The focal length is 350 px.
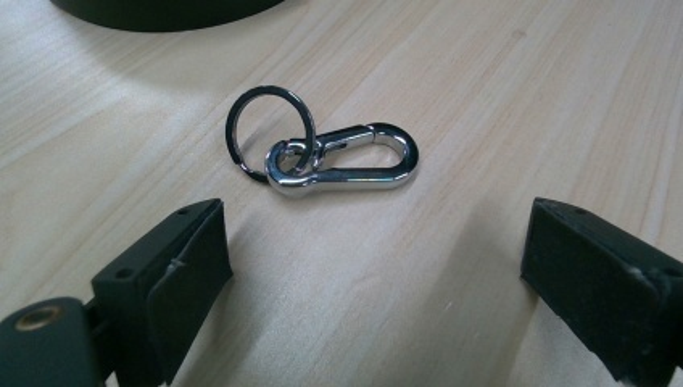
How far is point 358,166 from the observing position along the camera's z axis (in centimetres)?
11.8

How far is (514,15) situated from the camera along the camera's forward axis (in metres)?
0.156

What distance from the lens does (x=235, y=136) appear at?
11.8 centimetres

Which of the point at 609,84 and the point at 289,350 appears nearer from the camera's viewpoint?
the point at 289,350

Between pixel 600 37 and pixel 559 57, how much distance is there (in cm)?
2.4

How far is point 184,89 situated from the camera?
0.133 metres

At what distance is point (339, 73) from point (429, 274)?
0.084 metres

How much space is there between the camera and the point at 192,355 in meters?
0.091

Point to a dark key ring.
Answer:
(269, 134)

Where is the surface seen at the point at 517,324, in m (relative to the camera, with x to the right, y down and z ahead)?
(0.048, 0.036, 0.095)

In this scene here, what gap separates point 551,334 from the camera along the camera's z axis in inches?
3.69

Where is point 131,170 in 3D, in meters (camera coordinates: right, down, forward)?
(-0.070, -0.008, 0.116)

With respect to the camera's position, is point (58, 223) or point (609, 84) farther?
point (609, 84)

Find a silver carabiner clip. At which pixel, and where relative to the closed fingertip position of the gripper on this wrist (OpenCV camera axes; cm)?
[347,162], offset (-0.8, -1.8, 0.5)

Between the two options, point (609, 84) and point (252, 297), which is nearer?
point (252, 297)

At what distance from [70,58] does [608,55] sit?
22.1 cm

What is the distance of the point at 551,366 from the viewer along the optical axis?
0.295ft

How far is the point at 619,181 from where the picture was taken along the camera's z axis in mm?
116

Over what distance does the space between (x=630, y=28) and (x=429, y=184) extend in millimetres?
126
